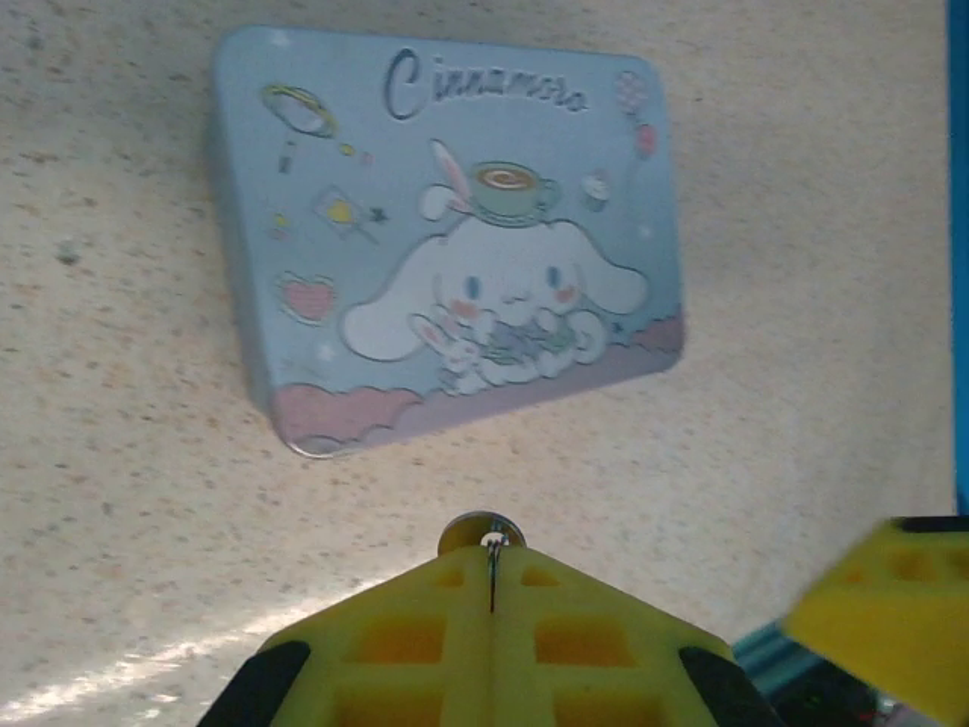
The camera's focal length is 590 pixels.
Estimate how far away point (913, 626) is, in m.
0.137
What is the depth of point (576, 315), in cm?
22.7
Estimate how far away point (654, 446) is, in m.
0.353
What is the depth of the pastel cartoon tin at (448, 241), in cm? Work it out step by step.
Actual size ≈ 12.6 cm
Endpoints: (430, 41), (465, 419)
Size in pixels = √((465 - 430)² + (419 - 41)²) = 380 px
Depth = focal length · actual size / size in pixels = 590 · 12.6 / 380 = 19.6 cm
